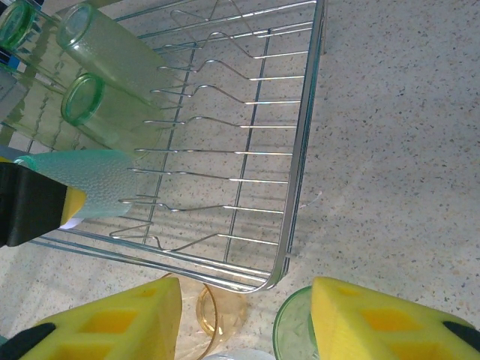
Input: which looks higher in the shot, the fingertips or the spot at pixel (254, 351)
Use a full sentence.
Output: In the shot, the fingertips appear higher than the spot at pixel (254, 351).
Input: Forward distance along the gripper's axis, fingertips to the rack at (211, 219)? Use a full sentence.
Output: Counting only the direction the gripper points, the rack at (211, 219) is ahead of the jaw tips by 22cm.
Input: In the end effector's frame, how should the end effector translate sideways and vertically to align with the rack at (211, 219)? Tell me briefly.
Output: Shift 4cm to the left and 12cm down.
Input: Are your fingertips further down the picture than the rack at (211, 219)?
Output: Yes.
